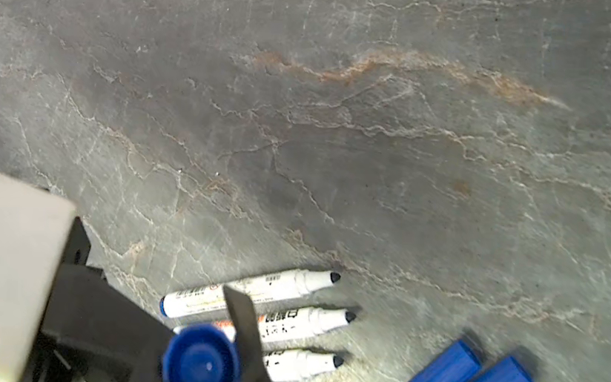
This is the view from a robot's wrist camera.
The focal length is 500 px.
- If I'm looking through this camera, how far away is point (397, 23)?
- 0.287 meters
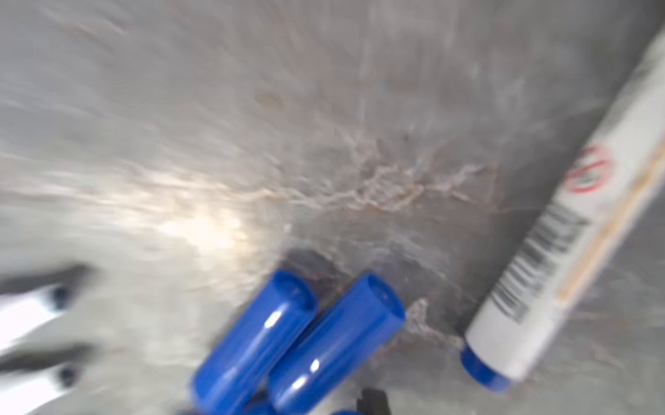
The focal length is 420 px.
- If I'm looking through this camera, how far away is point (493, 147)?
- 0.087 meters
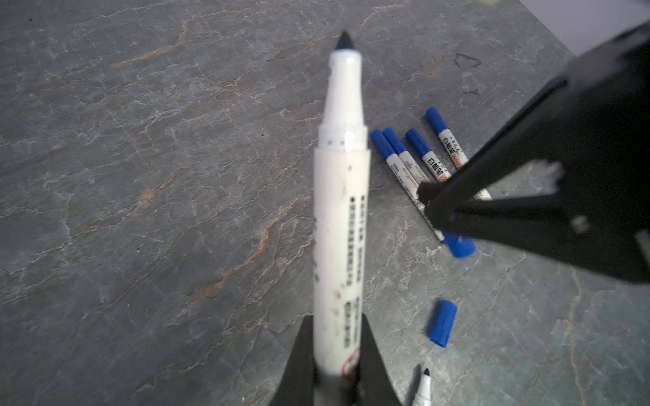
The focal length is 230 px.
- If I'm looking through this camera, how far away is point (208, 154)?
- 0.236 meters
